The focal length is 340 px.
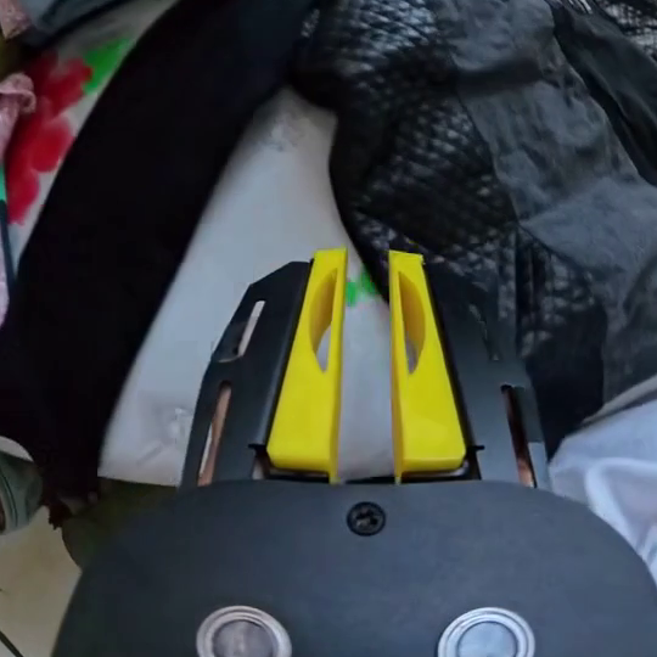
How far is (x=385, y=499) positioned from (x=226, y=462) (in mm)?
33

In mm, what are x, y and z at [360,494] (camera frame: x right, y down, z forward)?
(5, 29, 56)

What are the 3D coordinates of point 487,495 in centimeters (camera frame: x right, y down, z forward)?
(2.6, 3.0, 5.3)

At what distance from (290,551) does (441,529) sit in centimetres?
2.4

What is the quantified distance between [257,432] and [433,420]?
3.8 cm

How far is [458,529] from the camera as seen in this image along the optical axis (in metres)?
0.050

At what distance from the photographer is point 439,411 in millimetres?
73

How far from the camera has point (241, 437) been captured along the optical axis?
7.2cm

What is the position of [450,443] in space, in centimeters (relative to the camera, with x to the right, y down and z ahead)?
(2.5, 2.5, 6.8)

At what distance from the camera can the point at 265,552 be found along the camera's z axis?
0.050 metres

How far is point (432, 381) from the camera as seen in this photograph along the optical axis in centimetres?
7.9

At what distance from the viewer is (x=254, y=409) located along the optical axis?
3.00 inches

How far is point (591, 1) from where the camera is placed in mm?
217

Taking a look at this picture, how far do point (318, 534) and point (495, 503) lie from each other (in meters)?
0.030

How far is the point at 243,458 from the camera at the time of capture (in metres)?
0.069

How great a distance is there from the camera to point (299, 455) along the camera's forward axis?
0.069 meters
